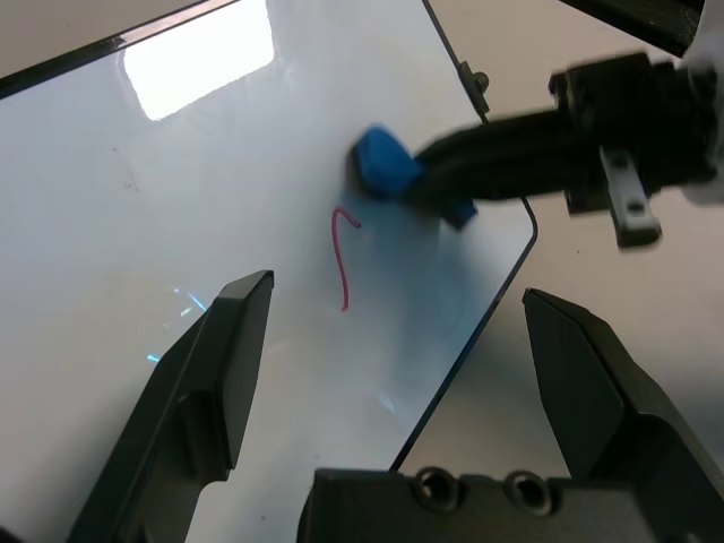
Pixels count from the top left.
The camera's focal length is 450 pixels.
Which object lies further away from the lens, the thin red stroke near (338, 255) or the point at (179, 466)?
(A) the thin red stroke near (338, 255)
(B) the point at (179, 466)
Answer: A
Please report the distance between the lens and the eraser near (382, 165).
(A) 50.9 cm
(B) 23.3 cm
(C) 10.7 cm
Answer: B
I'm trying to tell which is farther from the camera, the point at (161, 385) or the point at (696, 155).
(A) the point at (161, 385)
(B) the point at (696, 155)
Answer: B
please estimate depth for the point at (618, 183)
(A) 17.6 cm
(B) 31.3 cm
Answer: A
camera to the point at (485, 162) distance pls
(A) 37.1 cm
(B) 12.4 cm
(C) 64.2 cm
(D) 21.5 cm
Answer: D
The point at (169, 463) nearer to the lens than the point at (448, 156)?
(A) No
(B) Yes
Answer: B
